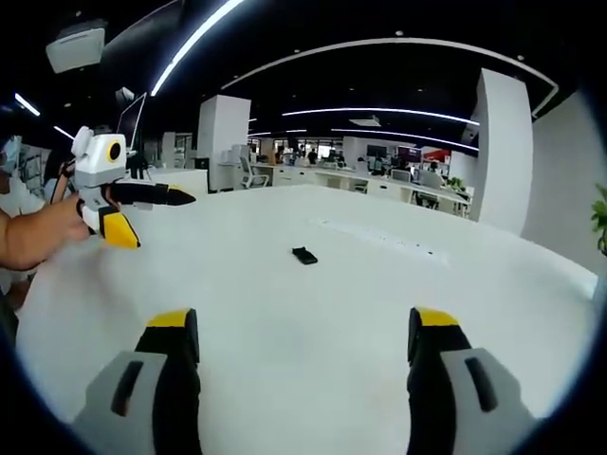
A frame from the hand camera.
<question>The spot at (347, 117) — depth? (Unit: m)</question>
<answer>Around 4.71 metres.</answer>
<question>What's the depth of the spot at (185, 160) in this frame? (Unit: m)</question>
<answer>Around 4.85 metres.</answer>
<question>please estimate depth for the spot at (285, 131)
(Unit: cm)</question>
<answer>Around 520 centimetres.</answer>
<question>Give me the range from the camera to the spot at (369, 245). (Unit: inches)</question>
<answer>Around 13 inches.</answer>
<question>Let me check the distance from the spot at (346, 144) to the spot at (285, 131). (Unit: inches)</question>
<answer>Around 69 inches.</answer>
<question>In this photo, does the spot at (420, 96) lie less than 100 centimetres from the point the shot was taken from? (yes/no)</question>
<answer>No.</answer>
